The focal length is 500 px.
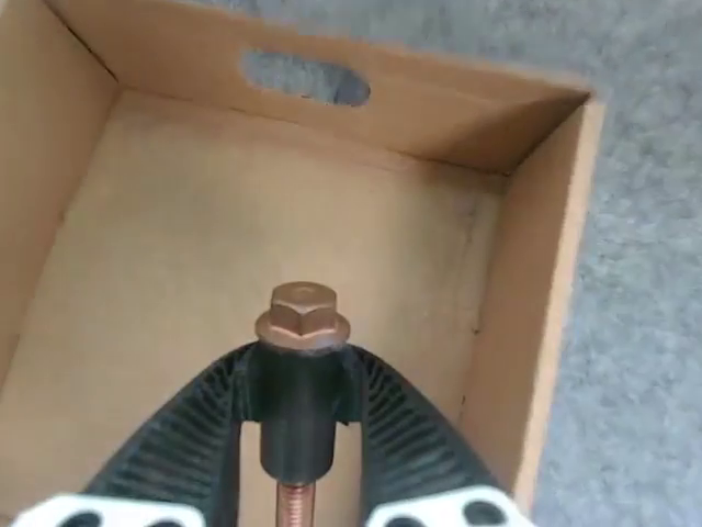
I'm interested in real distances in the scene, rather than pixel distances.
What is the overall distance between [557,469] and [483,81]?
0.140 metres

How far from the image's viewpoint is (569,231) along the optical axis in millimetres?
132

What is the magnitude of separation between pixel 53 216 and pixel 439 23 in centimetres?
18.1

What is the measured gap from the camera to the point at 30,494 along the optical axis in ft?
0.621

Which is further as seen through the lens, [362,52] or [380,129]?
[380,129]

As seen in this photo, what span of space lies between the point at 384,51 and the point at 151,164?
0.381 feet

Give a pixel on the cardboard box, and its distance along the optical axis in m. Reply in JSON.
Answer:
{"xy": [439, 109], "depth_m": 0.169}

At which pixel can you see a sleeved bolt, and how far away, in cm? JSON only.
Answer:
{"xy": [304, 316], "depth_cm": 10.7}

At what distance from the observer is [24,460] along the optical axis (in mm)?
191

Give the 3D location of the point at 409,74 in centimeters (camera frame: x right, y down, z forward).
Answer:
(2.1, -5.6, 15.5)

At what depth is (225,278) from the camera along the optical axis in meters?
0.202

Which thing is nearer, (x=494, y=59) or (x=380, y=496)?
(x=380, y=496)

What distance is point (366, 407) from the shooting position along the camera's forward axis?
0.327 ft

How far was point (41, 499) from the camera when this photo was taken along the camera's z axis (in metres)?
0.190

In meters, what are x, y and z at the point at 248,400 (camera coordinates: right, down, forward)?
(-0.021, 0.032, 0.110)

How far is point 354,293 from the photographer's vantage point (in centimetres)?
19.9

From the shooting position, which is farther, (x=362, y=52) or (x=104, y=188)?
(x=104, y=188)

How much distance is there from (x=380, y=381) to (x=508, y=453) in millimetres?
49

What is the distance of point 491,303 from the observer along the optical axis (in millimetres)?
182
